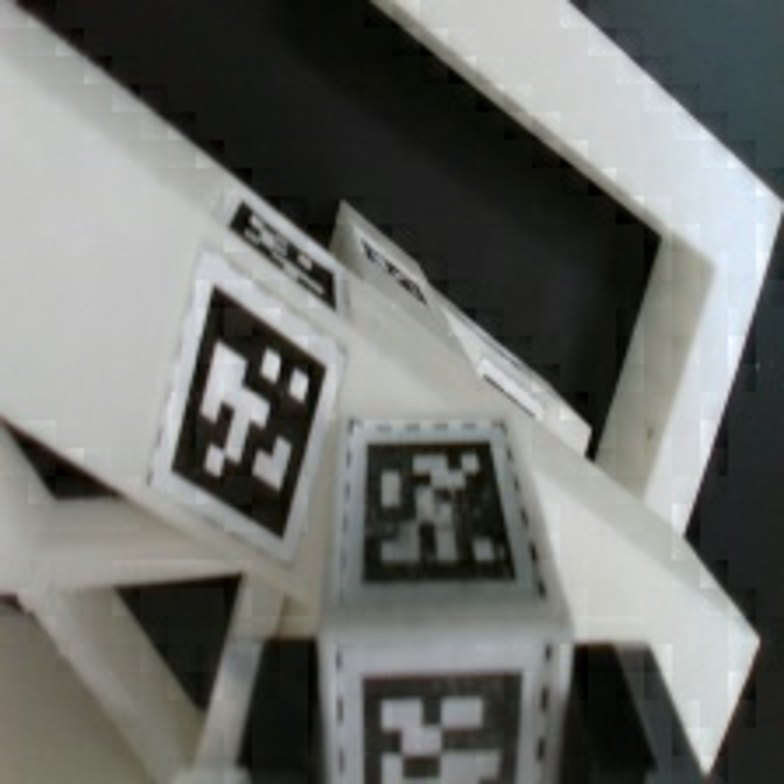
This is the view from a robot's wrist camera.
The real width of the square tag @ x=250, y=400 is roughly 3 centimetres.
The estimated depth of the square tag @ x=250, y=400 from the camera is 11 centimetres.
